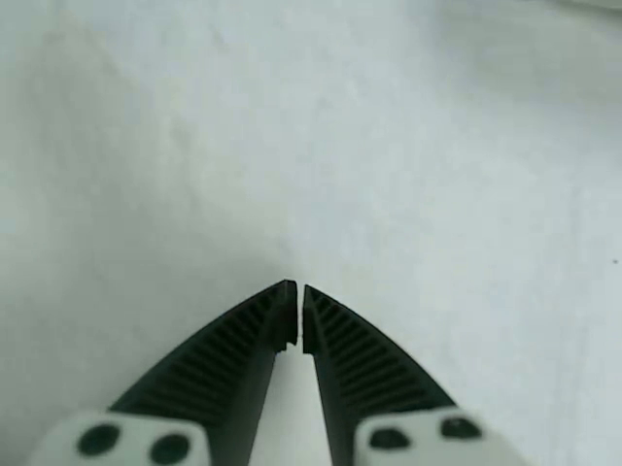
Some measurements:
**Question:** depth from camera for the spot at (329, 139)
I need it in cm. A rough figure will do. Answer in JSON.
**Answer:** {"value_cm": 15}

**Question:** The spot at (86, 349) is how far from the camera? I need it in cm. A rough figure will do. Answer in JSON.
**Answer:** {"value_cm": 14}

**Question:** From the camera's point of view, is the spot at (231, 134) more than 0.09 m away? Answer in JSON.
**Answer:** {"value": true}

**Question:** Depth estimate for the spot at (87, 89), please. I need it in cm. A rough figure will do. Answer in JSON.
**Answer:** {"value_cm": 15}

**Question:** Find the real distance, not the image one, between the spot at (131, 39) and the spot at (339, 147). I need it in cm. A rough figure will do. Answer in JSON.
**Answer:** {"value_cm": 8}

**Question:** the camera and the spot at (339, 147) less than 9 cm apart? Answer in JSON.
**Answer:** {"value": false}

